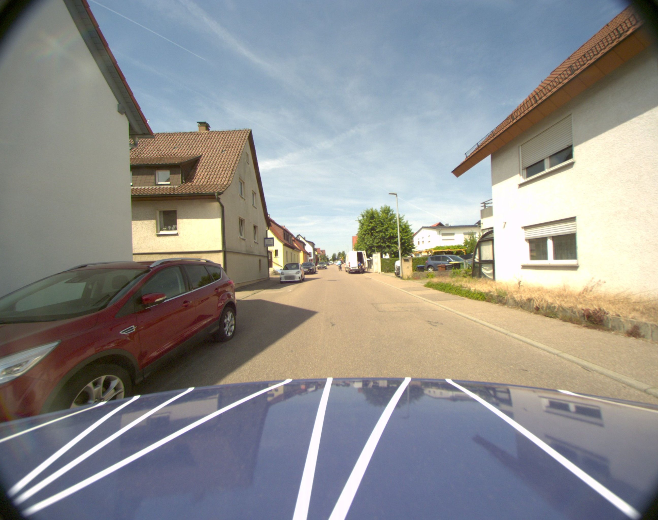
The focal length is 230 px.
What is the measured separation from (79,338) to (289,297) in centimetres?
918

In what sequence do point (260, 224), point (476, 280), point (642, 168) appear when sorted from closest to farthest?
1. point (642, 168)
2. point (476, 280)
3. point (260, 224)

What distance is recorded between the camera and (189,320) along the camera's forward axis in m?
3.52

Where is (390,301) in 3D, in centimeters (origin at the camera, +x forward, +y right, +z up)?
(941, 246, -156)

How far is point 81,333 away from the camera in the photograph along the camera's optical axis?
2.16 meters

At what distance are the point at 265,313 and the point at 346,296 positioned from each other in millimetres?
4068

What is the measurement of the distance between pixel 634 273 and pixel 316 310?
7576 millimetres

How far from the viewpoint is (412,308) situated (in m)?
7.86

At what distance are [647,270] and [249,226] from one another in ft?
56.2

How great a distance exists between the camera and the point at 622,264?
16.5ft

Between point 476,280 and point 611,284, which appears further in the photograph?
point 476,280

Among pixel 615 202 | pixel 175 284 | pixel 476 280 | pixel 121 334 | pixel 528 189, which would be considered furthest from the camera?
pixel 476 280

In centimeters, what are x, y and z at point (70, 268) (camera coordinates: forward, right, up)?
(514, -579, -14)

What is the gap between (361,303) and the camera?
351 inches

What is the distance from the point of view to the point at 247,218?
1609 cm

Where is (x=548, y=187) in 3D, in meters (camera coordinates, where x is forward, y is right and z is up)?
(6.64, 6.28, 2.16)

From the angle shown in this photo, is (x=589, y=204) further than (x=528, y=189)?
No

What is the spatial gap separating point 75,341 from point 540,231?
10.1m

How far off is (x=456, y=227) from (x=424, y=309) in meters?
40.6

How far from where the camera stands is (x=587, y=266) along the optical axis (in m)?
5.71

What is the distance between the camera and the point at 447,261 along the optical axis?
1886cm

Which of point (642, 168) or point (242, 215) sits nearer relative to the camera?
point (642, 168)

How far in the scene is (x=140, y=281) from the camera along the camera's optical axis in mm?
2982
